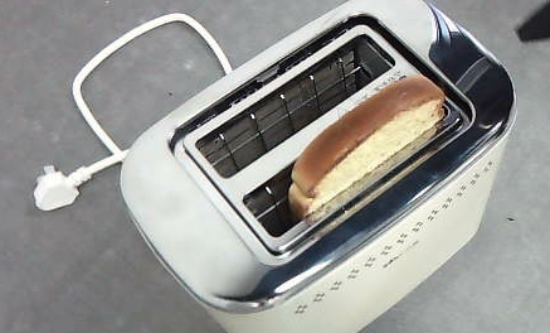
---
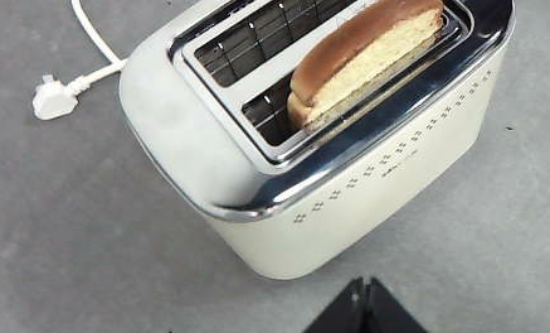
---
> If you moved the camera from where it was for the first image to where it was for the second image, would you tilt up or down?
Down.
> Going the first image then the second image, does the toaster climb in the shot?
Yes.
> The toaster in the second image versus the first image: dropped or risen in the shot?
Risen.
